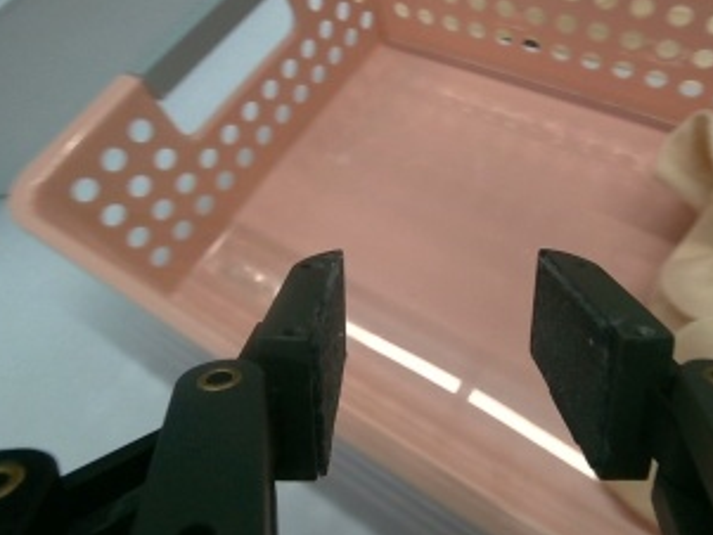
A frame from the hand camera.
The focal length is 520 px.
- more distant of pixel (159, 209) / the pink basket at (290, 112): pink basket at (290, 112)
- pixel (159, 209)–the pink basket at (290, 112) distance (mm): 82
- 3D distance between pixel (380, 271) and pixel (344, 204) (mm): 41
